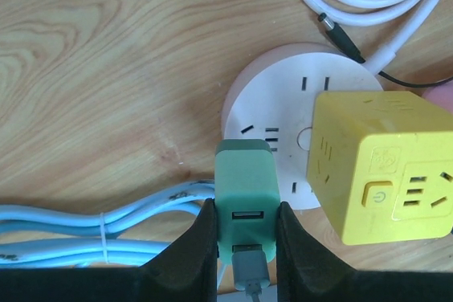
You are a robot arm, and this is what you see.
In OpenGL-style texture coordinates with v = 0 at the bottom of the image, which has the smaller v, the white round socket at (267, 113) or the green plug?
The green plug.
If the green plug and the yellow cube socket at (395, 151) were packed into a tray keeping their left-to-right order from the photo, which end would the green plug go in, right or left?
Left.
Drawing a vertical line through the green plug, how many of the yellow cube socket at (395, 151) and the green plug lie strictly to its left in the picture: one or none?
None.
